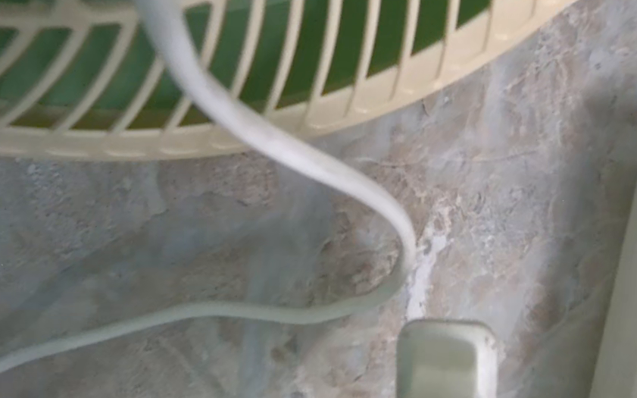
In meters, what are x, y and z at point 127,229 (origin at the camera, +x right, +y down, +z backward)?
(-0.050, 0.007, -0.157)

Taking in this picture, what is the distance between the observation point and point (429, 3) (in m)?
0.10

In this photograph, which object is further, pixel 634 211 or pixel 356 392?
pixel 356 392

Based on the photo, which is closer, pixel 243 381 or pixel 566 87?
pixel 566 87

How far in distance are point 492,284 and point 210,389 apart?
0.08m

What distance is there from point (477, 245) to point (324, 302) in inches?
1.77

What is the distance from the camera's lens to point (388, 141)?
0.462 ft

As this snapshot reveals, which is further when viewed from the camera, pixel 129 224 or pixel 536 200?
pixel 129 224

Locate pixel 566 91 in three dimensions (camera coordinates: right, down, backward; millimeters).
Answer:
(69, -28, -129)

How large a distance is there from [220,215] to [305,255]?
1.01 inches

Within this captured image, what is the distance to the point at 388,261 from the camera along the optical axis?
142mm

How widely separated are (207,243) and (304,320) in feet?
0.11

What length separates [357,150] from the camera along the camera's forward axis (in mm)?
143

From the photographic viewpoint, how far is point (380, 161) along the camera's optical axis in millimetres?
141

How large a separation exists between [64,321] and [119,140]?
6.1 cm

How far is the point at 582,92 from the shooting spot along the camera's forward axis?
12.8cm

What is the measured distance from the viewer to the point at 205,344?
0.15m

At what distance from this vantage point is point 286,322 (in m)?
0.15

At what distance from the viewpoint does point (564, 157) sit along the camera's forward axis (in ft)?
0.43

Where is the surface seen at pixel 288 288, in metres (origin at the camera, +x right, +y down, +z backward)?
(-0.007, 0.023, -0.148)

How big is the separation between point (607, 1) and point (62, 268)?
0.545 feet
